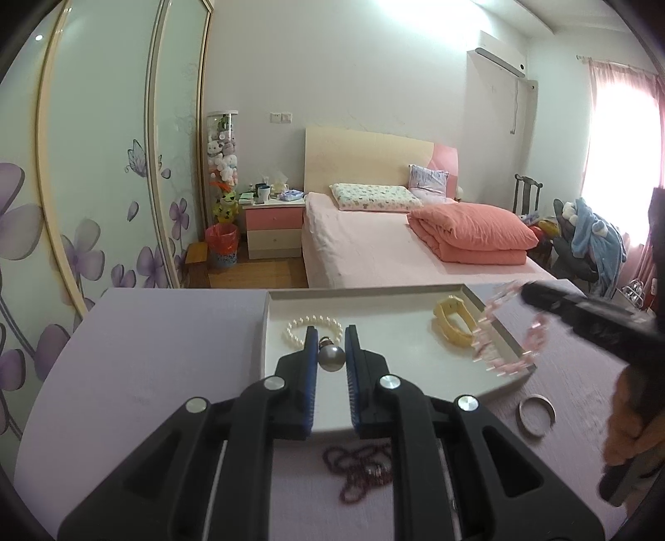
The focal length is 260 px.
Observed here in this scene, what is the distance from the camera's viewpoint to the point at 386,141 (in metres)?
1.988

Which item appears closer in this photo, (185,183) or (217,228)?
(185,183)

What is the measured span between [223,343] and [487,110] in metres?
3.086

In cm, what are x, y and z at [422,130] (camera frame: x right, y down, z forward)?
(85.5, -132.8, 202.4)

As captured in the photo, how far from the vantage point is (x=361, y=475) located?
0.561ft

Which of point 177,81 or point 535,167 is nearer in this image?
point 177,81

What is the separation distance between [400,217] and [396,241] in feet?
1.502

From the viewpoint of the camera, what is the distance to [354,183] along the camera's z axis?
211.3 cm

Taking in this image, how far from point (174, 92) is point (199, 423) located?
183.9cm

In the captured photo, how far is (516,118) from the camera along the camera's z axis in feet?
6.686

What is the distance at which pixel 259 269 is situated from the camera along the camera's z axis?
1875 mm

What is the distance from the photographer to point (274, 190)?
1951 millimetres

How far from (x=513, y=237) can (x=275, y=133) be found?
1.889m

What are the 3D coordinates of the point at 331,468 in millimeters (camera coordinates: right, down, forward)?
(0, 174, 177)

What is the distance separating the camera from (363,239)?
1377 mm

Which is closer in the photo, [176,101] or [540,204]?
[176,101]

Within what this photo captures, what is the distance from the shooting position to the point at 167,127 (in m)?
1.128

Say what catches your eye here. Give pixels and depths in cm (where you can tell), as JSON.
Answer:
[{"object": "grey pearl pendant", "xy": [331, 357], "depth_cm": 11.4}, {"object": "white pearl bracelet", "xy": [338, 326]}, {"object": "pink bed", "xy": [395, 254], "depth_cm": 126.3}, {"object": "purple tabletop", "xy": [166, 354], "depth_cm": 26.8}, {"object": "silver bangle", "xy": [536, 414]}, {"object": "dark red bead necklace", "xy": [359, 470]}]
